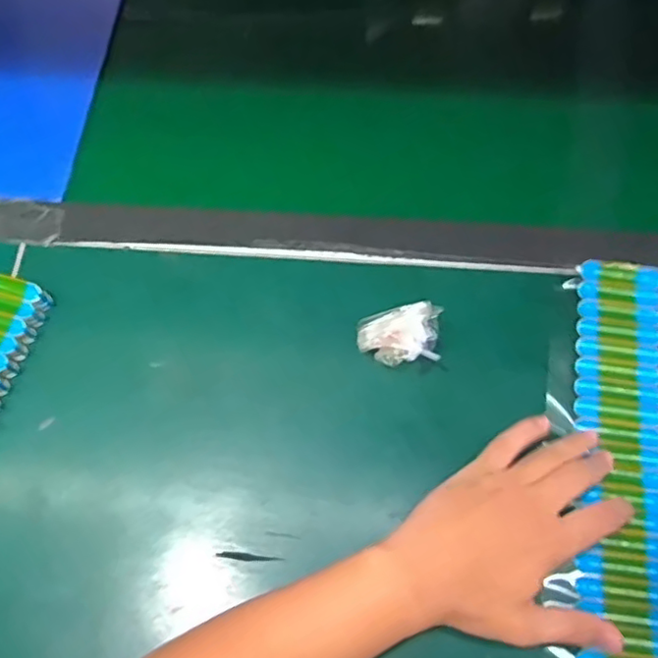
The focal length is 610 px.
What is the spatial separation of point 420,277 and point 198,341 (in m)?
0.187

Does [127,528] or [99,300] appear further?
[99,300]

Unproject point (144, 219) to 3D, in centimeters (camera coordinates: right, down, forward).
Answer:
(-16.4, -9.7, 54.2)

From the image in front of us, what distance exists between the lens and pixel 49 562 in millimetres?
422

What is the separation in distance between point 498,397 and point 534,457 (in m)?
0.066

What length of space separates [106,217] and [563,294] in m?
0.392

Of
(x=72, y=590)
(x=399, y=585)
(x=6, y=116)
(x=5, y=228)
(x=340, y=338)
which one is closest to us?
(x=399, y=585)

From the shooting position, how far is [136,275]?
51.0 cm

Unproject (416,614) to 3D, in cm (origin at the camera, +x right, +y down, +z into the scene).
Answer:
(5.3, 17.4, 36.4)

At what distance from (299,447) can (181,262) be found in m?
0.187

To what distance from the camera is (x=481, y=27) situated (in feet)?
2.846

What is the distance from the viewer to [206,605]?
1.316ft

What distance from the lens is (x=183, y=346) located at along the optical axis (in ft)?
1.588

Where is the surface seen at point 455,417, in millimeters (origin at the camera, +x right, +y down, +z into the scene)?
(95, 68, 460)

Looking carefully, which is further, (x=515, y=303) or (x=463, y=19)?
(x=463, y=19)

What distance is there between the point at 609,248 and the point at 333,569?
34.9 centimetres

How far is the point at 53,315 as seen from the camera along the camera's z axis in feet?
1.650

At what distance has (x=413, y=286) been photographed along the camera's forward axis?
500 mm

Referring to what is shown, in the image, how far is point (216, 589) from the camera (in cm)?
40.7

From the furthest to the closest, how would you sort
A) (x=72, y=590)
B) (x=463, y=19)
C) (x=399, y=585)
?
1. (x=463, y=19)
2. (x=72, y=590)
3. (x=399, y=585)

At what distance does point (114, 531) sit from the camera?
1.406 ft

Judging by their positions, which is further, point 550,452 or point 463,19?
point 463,19

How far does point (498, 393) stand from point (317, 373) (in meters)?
0.139
